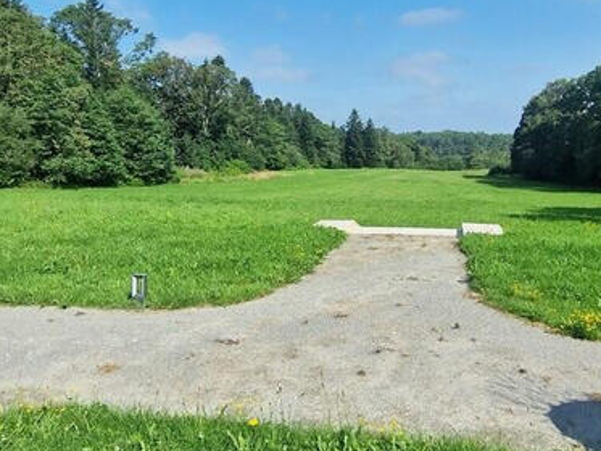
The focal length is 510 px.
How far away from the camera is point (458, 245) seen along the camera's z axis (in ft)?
35.1

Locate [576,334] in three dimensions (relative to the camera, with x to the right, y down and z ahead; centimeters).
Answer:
(298, 115, 530)

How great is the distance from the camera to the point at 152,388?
4410 millimetres

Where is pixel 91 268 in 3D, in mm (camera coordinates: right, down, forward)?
(-3217, 619, 8614)

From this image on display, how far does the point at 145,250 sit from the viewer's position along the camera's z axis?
968cm

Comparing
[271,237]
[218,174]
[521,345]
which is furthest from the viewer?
[218,174]

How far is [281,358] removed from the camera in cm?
493

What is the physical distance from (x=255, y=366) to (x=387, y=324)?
1727 mm

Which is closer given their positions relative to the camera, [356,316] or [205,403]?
[205,403]

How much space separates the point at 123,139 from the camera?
124ft

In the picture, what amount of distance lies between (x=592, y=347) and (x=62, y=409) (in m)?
4.68

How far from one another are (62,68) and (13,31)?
13.7 feet

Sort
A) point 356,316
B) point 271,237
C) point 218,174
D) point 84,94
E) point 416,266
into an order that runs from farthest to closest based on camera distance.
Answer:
1. point 218,174
2. point 84,94
3. point 271,237
4. point 416,266
5. point 356,316

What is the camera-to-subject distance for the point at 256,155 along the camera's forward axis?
213 feet

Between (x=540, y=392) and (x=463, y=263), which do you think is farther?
(x=463, y=263)

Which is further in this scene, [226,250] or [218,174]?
[218,174]

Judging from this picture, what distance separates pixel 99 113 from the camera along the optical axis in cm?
3730

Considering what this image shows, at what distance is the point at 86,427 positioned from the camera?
3.62m

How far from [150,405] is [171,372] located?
631 millimetres

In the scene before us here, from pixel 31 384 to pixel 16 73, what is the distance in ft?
131

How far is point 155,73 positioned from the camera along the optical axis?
58759 millimetres

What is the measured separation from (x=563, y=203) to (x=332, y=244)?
67.2 feet

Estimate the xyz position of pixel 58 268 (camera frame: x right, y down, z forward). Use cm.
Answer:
(-372, 62, 867)
